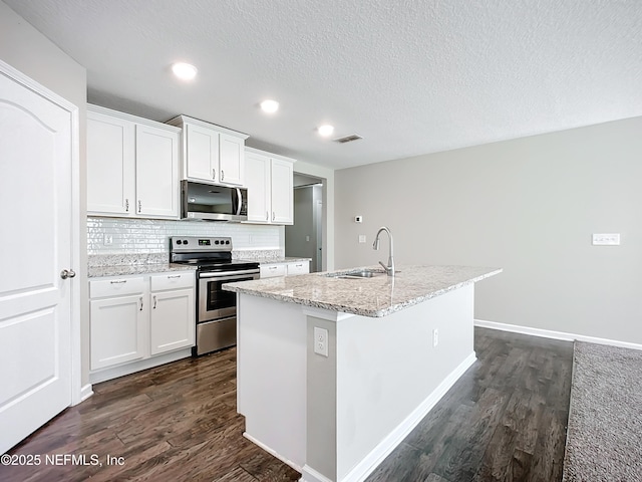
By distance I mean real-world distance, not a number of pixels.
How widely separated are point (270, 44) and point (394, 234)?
138 inches

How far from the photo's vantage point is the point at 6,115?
5.71 feet

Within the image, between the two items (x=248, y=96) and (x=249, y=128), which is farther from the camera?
(x=249, y=128)

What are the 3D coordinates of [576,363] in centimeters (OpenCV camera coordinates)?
(233, 111, 298)

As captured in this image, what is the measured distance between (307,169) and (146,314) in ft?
10.9

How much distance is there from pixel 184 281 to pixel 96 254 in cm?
86

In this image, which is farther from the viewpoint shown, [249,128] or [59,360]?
[249,128]

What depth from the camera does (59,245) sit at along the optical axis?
2088 millimetres

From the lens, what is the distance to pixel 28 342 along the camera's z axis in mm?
1858

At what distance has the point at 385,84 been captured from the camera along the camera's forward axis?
2.54 metres

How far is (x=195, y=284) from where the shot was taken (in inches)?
122

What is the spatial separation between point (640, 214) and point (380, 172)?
3.06 metres

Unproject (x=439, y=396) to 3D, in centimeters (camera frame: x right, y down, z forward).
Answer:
(85, 111, 233)

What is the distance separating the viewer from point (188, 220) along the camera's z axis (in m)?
3.54

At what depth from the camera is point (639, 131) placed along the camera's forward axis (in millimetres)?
3242

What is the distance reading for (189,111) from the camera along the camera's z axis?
3088mm

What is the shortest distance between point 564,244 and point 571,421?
2270mm

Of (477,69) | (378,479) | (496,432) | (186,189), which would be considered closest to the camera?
(378,479)

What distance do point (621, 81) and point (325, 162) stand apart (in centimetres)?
348

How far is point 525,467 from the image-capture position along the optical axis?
1.64 meters

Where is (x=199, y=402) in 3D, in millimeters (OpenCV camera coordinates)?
(-841, 1111, 2254)

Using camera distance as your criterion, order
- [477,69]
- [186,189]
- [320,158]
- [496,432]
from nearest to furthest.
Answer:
[496,432] < [477,69] < [186,189] < [320,158]

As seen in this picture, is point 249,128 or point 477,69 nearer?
point 477,69
